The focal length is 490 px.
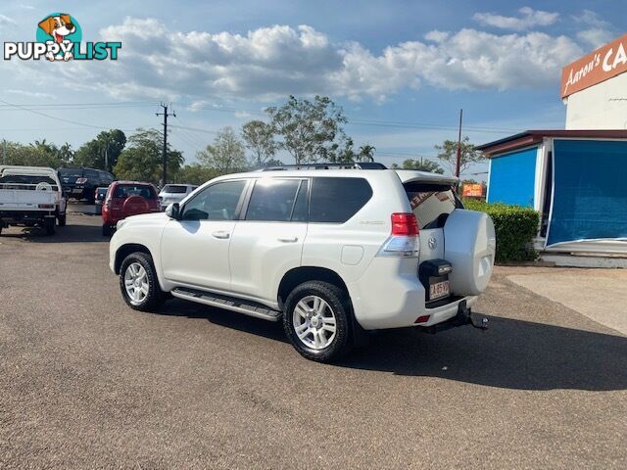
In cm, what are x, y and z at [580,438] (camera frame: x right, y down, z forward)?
(182, 139, 337)

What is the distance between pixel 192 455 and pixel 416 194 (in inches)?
114

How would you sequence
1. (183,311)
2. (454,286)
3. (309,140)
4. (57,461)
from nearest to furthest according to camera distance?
(57,461), (454,286), (183,311), (309,140)

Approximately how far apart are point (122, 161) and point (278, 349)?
183ft

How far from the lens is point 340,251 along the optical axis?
441cm

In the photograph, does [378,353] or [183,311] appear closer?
[378,353]

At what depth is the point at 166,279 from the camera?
6.00 metres

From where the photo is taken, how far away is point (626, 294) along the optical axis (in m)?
8.43

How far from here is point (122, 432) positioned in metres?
3.27

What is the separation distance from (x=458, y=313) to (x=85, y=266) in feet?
25.2

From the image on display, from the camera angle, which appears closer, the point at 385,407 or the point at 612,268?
the point at 385,407

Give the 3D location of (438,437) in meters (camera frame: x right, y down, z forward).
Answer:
(0.84, 1.37, 3.33)

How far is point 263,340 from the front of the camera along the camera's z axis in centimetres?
528

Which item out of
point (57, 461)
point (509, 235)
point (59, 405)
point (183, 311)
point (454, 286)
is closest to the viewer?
point (57, 461)

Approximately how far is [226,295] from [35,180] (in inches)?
506

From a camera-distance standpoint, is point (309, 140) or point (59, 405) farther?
point (309, 140)

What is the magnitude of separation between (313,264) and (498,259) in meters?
7.83

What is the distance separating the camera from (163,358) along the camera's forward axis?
4.64 metres

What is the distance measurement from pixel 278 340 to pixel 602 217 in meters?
9.35

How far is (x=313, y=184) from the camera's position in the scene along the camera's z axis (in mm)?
4879

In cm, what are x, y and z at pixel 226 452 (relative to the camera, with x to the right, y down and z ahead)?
(-54, 136, 307)

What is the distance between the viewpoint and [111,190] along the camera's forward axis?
46.7 feet

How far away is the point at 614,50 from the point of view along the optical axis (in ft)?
55.5
